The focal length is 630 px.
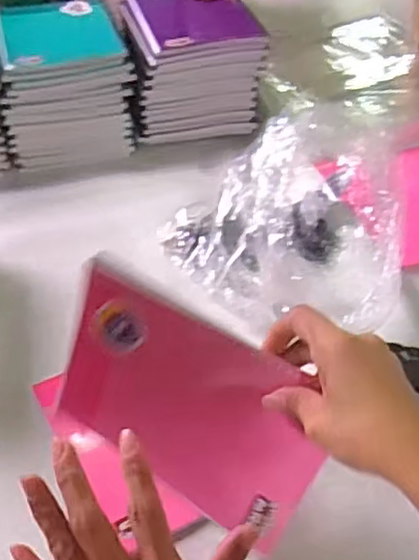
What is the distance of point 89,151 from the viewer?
2.836ft

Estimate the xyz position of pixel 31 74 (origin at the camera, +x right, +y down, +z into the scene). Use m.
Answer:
(-0.211, -0.240, 0.814)

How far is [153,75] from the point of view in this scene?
84.1cm

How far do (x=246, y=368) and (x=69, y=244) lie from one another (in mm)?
394

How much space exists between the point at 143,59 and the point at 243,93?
5.20 inches

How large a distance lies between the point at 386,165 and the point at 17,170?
0.487 m

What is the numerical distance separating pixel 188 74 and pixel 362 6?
58.1cm

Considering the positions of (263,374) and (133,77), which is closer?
(263,374)

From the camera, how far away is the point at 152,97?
85.3 cm

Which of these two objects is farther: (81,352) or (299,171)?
(299,171)

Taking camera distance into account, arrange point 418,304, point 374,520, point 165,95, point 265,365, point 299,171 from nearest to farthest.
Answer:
1. point 265,365
2. point 374,520
3. point 418,304
4. point 299,171
5. point 165,95

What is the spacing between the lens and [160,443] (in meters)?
0.452

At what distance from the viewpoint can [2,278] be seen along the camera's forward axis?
2.244 feet

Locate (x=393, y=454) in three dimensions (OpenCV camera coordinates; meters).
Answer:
(0.099, 0.093, 0.327)

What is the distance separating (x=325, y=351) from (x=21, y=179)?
63.5 cm

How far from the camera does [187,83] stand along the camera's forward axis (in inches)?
33.58

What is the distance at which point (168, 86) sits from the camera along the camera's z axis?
0.851 metres

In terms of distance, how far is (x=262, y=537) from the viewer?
1.403 ft

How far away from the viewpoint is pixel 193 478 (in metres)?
0.449

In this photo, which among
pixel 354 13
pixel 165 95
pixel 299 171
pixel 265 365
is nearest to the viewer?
pixel 265 365

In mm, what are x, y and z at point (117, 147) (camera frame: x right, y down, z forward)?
(-118, -167, 865)

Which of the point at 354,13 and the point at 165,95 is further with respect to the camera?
the point at 354,13

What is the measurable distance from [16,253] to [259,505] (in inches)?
16.89
